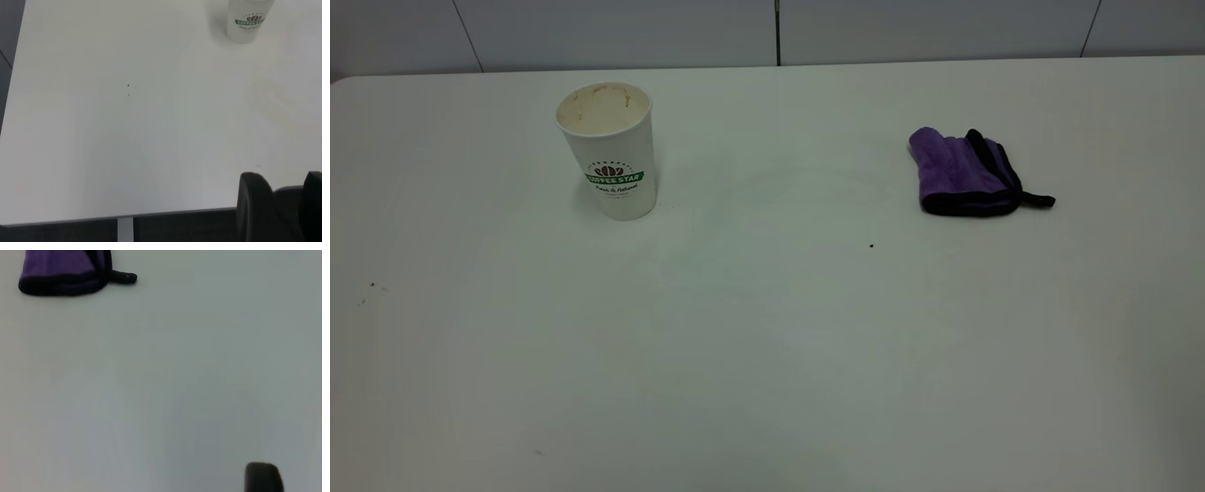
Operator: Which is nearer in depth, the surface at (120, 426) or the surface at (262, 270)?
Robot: surface at (120, 426)
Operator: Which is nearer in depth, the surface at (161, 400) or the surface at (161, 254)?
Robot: surface at (161, 400)
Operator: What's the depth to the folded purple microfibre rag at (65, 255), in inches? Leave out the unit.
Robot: 23.8
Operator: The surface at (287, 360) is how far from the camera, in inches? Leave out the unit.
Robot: 21.6
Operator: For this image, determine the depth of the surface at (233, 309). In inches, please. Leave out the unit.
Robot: 22.8
